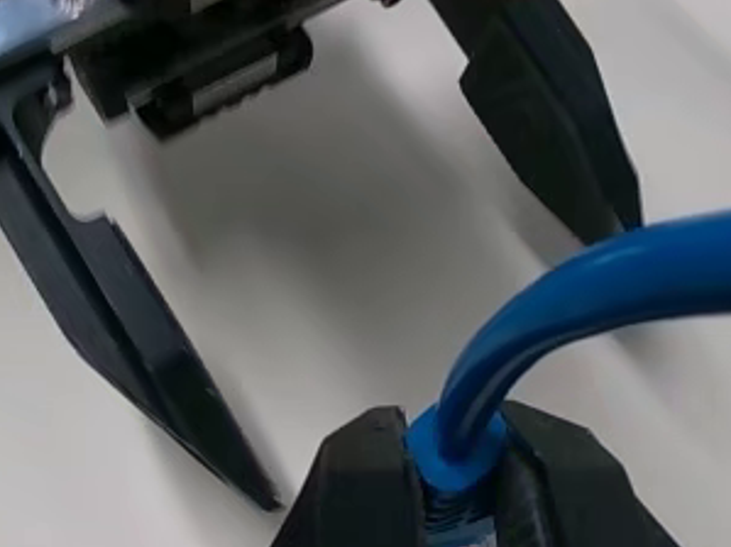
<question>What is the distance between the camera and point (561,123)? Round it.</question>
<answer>17cm or so.</answer>
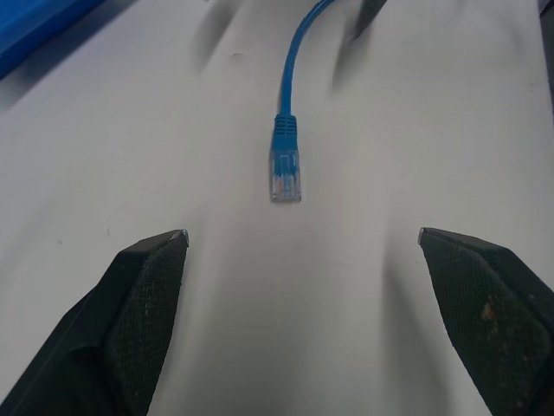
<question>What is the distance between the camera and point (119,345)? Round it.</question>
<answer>6cm or so.</answer>
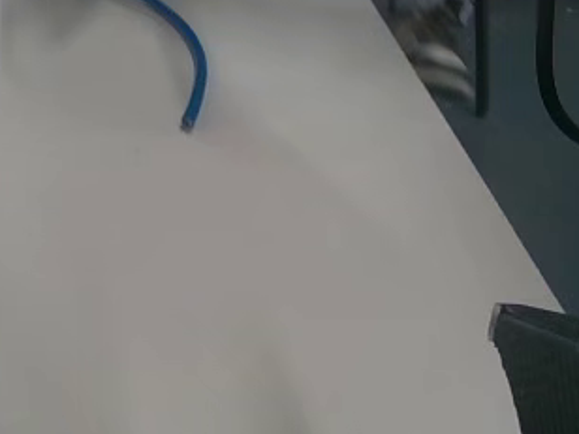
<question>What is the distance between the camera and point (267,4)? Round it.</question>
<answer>36cm or so.</answer>
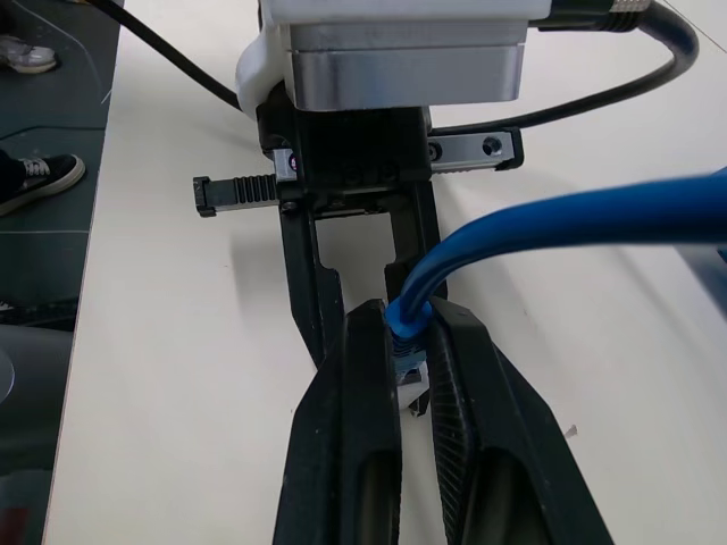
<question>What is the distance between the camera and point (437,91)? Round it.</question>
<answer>8cm or so.</answer>
